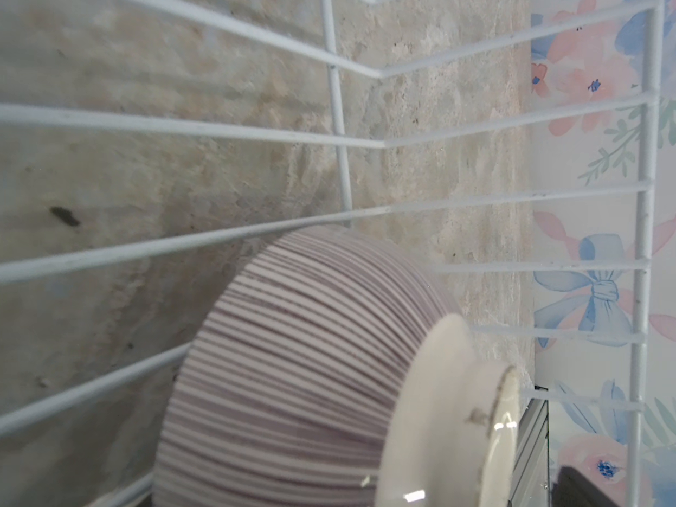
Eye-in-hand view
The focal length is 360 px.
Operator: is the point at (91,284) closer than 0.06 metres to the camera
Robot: no
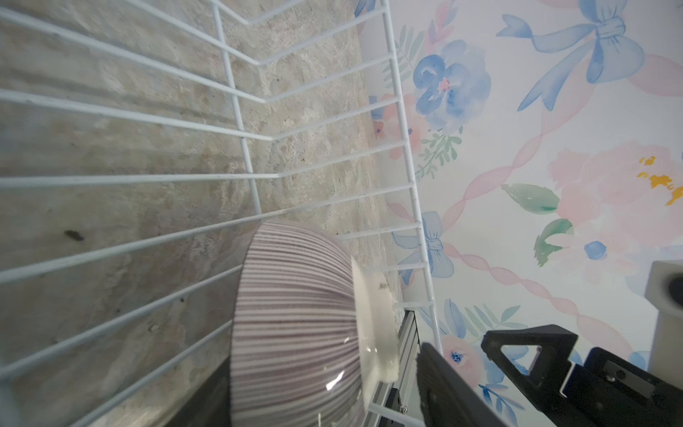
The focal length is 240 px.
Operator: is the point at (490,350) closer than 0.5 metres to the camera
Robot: yes
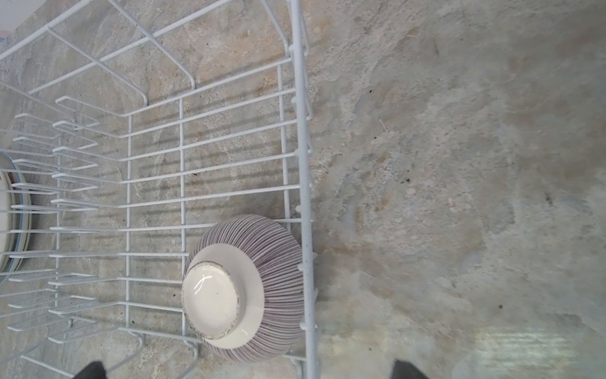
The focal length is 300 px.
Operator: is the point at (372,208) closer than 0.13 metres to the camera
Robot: no
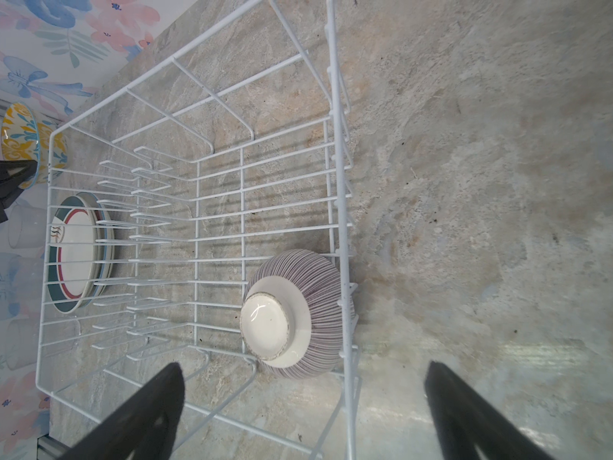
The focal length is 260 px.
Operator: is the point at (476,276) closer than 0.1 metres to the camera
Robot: no
